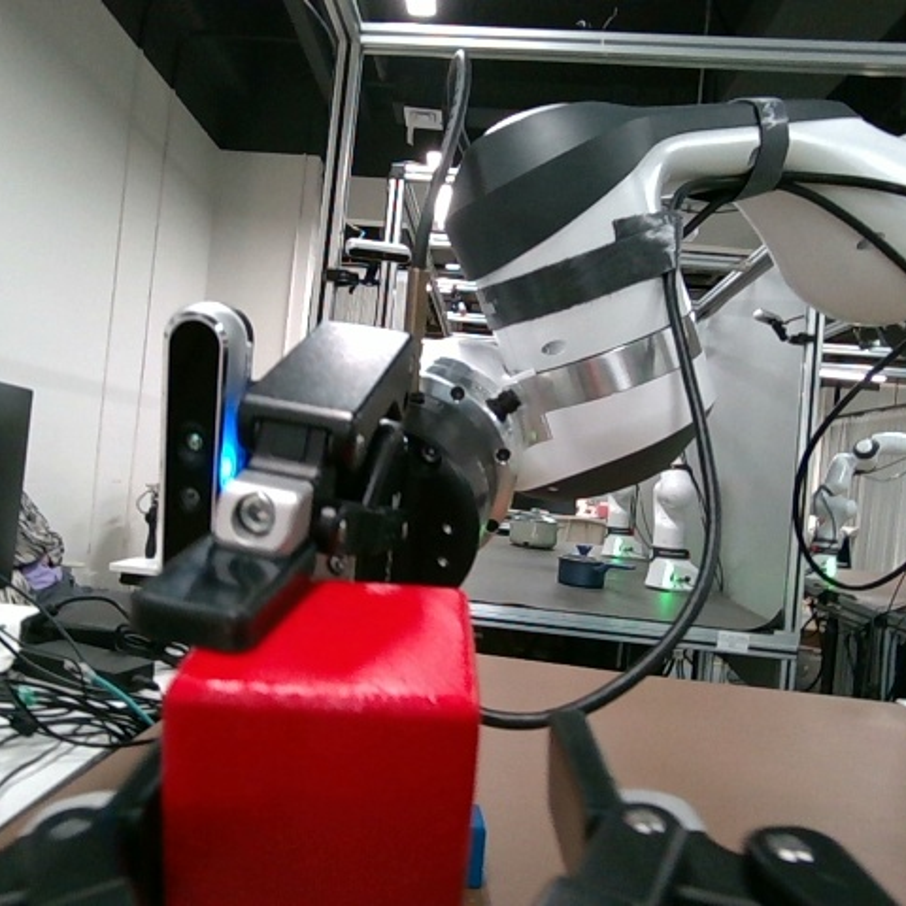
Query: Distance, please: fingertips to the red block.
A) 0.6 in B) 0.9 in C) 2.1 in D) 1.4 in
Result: C) 2.1 in
